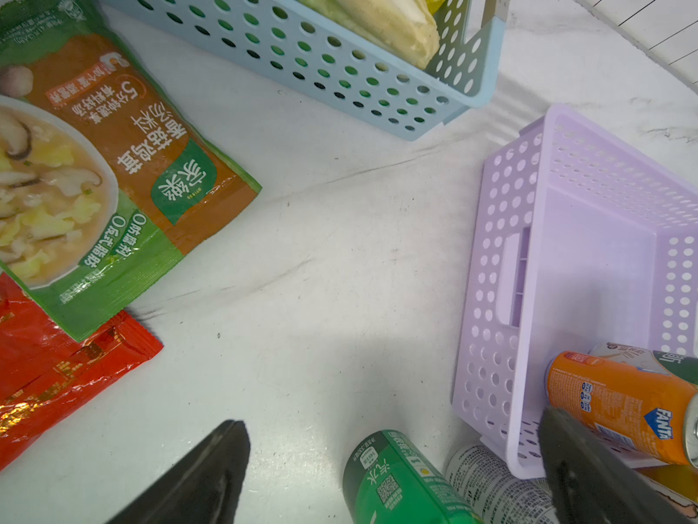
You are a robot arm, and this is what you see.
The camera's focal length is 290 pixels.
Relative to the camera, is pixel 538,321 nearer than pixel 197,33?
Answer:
No.
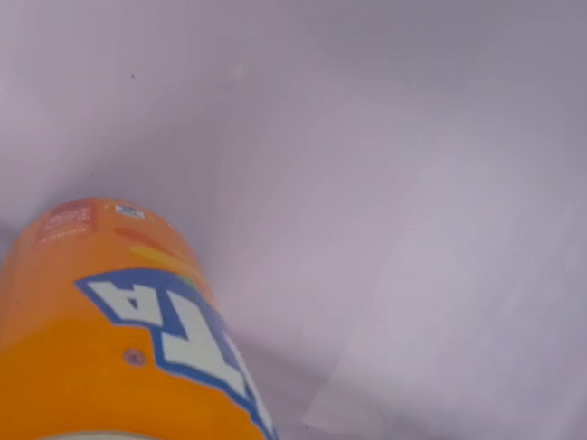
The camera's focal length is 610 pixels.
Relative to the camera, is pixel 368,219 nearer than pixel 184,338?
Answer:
No.
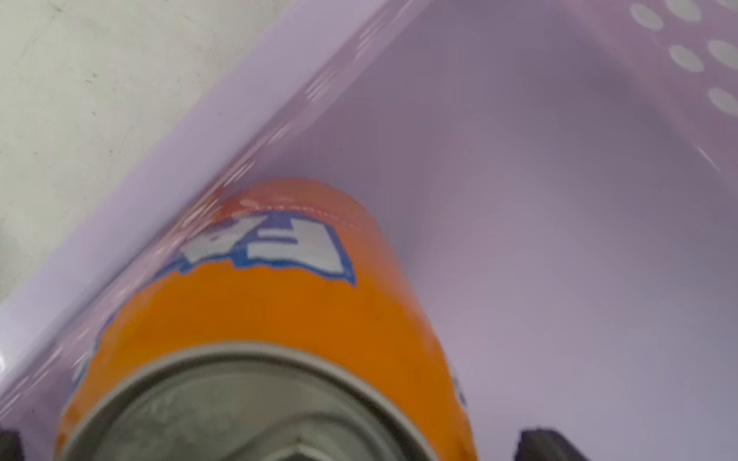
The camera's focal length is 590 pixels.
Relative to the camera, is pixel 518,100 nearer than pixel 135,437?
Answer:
No.
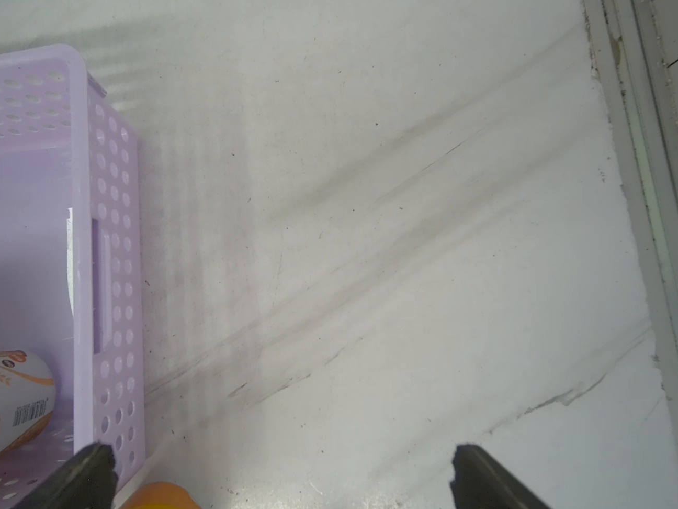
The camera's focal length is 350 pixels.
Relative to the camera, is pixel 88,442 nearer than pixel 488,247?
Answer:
Yes.
